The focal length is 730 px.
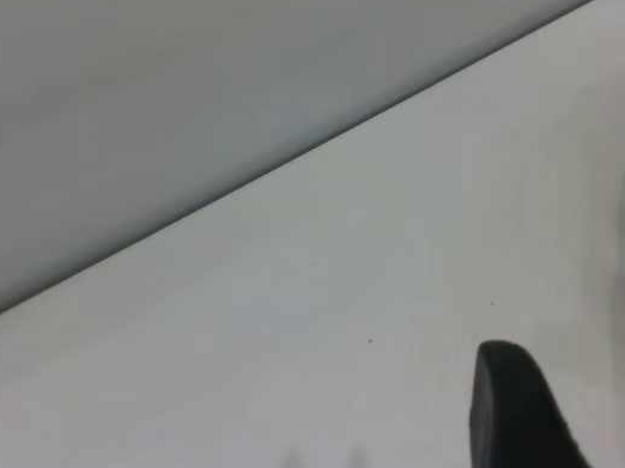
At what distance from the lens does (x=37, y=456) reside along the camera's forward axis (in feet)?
1.291

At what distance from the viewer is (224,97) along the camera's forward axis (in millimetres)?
404

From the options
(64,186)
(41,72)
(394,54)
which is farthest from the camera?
(394,54)

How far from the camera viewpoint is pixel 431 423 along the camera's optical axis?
1.292ft

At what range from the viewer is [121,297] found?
1.418 ft

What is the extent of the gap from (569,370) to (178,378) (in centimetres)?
21.4

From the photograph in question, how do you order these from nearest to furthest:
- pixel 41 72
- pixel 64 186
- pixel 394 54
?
pixel 41 72
pixel 64 186
pixel 394 54

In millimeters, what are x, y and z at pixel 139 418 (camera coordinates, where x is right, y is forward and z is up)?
(-94, 401, -100)

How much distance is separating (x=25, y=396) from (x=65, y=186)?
119mm

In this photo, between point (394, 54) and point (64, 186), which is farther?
point (394, 54)

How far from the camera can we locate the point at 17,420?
40.2 centimetres

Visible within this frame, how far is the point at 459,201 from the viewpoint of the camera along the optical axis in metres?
0.451

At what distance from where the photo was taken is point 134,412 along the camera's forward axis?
402mm

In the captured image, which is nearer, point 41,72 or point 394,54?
point 41,72

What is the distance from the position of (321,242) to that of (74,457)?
0.180 meters

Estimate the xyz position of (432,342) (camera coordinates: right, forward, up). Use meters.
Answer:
(0.068, 0.413, -0.061)

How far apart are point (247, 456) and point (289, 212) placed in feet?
0.482

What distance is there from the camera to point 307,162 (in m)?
0.468

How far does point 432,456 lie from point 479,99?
0.232 meters

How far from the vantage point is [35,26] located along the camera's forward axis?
11.96 inches

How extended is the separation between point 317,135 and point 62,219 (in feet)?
0.556

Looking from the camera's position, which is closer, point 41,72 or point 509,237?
point 41,72

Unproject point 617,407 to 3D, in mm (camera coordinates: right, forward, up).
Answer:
(162, 394, -93)
